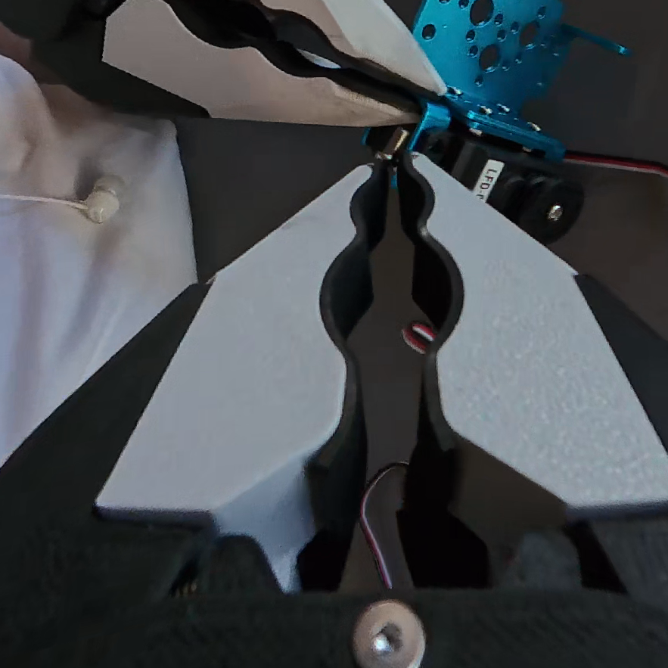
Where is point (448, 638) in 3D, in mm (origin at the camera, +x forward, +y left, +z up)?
(56, -10, -24)

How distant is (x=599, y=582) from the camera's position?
0.06 metres

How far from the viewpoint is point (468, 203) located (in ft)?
0.36

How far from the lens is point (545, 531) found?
2.64 inches

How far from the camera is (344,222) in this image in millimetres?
108

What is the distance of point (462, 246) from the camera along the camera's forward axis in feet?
0.33

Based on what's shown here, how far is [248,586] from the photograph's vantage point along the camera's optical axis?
64 mm

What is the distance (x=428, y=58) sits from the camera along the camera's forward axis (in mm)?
153

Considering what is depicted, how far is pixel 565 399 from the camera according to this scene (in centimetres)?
7.6

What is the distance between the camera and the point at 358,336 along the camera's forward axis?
0.746 ft
